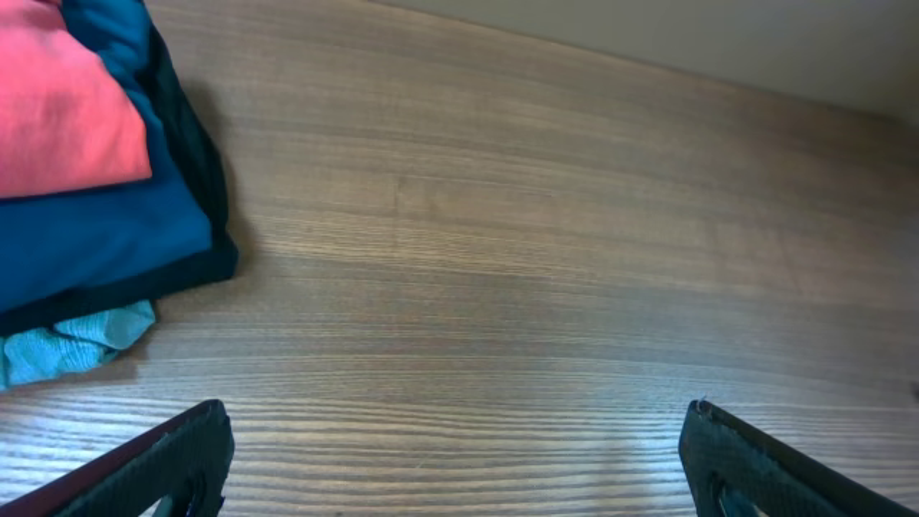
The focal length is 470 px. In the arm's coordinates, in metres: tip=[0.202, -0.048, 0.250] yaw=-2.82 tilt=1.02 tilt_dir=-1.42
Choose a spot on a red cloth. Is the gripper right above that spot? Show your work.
Red cloth: pixel (72, 122)
Going straight down, the gripper lands at: (355, 501)
Offset right in the picture ≈ -0.174 m
Offset up in the picture ≈ 0.161 m
Picture right, in the arm's axes = (cos(yaw), sin(yaw)) = (cos(-2.82), sin(-2.82)) = (-0.949, -0.316)
Picture up, in the arm's axes = (-sin(yaw), cos(yaw)) = (0.316, -0.949)
Move = offset right × picture right + offset up × picture up = -0.174 × (-0.949, -0.316) + 0.161 × (0.316, -0.949) = (0.216, -0.098) m
Target = tip + move = (0.202, -0.048) + (0.216, -0.098) = (0.418, -0.146) m
Distance to move = √(0.216² + (-0.098)²) = 0.237 m
Lined up (within 0.02 m)? 0.237 ≥ 0.02, so no
